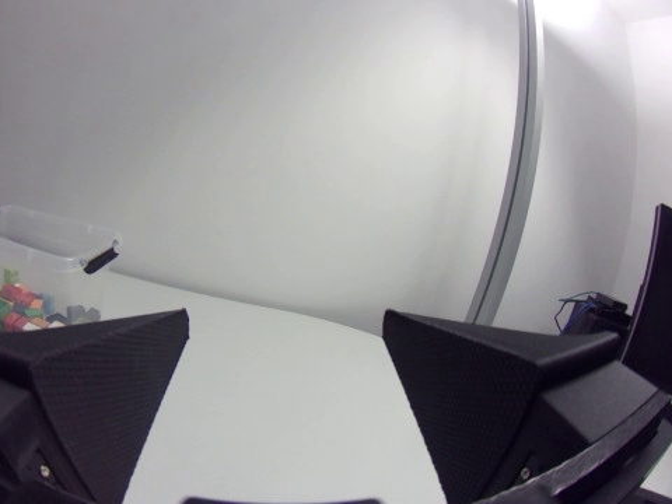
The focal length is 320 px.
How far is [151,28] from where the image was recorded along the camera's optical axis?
55.3cm

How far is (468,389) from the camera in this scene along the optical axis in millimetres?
69

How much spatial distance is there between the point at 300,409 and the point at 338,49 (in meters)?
0.788

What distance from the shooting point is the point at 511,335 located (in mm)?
70

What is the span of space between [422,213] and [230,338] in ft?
1.906

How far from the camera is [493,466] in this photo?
0.180ft

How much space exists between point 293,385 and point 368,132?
60.3cm

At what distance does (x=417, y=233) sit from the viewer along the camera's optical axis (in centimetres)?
85.8

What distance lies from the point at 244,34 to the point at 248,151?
0.307 meters

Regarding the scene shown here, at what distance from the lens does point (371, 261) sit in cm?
84.4

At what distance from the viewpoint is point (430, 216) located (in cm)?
85.5

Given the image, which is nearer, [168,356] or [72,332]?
[72,332]

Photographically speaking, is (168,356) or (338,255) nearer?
(168,356)

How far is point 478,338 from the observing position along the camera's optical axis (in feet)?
0.227

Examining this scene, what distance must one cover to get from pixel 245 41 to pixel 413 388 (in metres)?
0.804

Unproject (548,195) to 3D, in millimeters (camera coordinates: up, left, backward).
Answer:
(183, -757, -931)

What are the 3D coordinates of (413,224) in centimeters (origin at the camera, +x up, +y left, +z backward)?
(7.2, -21.3, -84.9)

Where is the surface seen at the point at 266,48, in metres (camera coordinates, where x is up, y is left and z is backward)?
(0.494, 0.153, -0.645)

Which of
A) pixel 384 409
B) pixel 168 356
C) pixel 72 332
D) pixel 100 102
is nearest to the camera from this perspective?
pixel 72 332

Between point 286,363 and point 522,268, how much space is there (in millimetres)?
858

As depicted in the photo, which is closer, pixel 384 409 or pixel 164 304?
pixel 384 409

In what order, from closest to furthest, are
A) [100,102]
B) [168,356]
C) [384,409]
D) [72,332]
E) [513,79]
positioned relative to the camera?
[72,332] < [168,356] < [384,409] < [100,102] < [513,79]

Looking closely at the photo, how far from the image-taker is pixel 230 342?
0.566 metres
